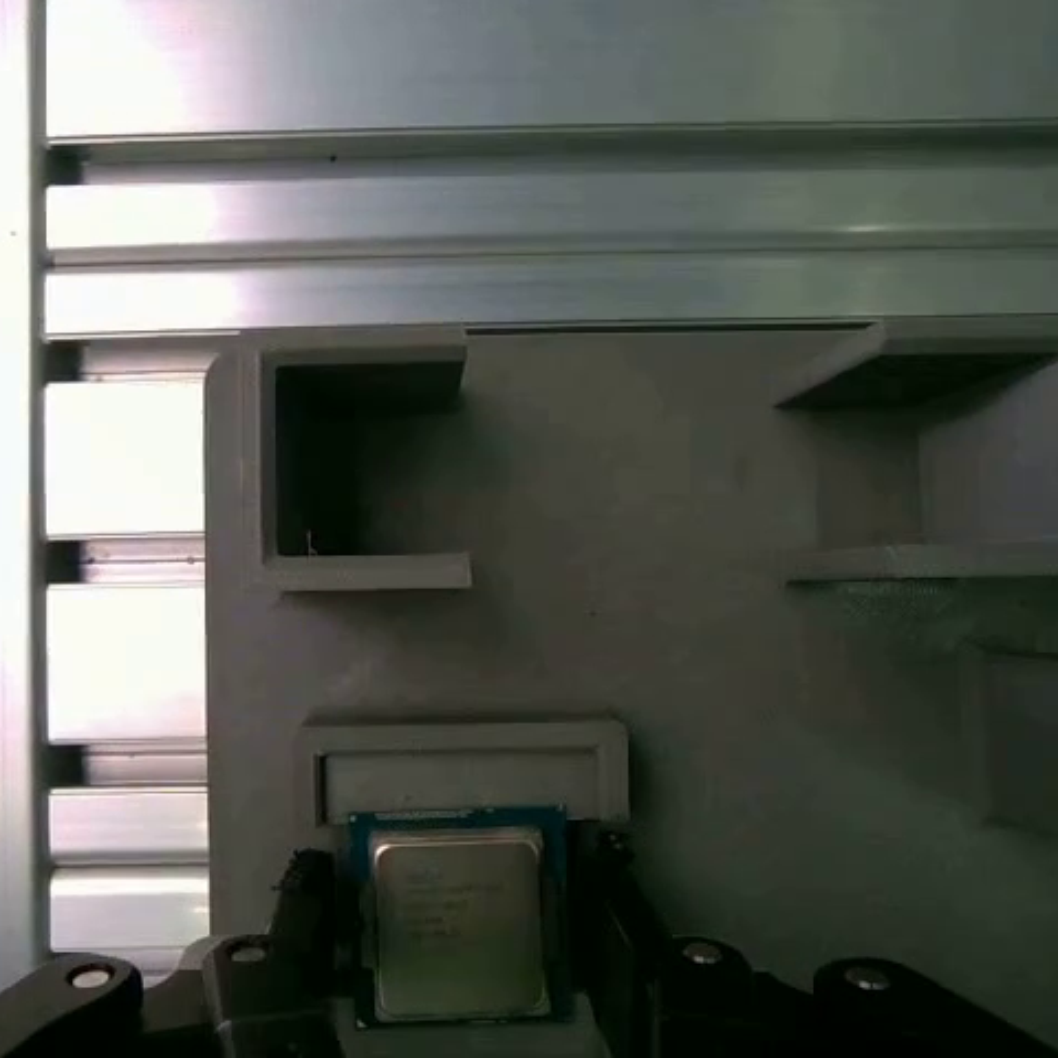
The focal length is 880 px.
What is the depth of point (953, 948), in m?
0.161
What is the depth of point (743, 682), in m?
0.163
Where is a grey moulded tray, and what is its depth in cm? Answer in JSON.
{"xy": [959, 430], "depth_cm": 15.0}
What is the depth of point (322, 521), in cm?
16.4
